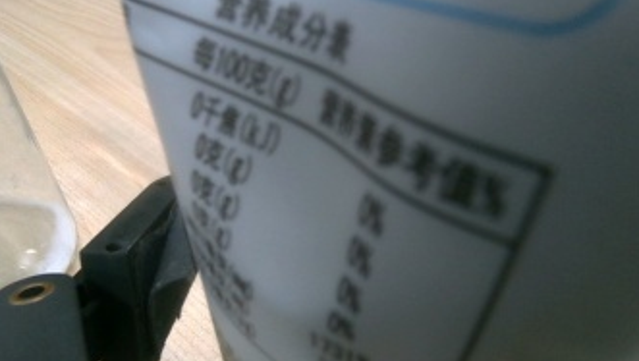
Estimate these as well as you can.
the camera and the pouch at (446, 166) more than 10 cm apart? Nope
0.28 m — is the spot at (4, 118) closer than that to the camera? Yep
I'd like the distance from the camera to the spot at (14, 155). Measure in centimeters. 12.0 cm.
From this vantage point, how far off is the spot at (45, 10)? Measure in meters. Looks like 0.338 m.
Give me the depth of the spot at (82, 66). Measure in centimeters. About 26.7 cm.
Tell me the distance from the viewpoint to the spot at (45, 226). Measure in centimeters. Maybe 13.7 cm.
